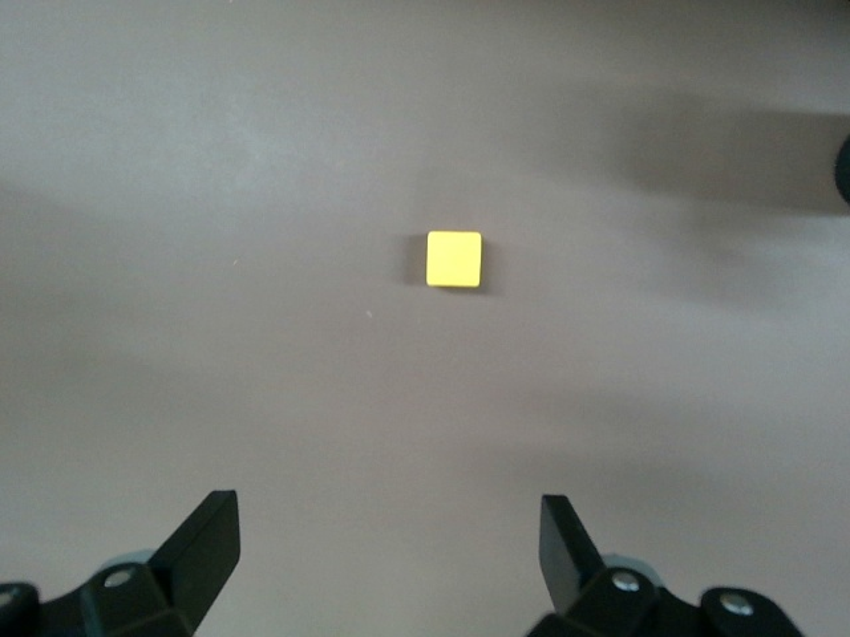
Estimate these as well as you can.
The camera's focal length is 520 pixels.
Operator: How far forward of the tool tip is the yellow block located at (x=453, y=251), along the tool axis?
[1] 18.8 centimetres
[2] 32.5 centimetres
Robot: [2]
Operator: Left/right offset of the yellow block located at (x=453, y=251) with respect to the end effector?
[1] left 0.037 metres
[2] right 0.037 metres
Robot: [2]
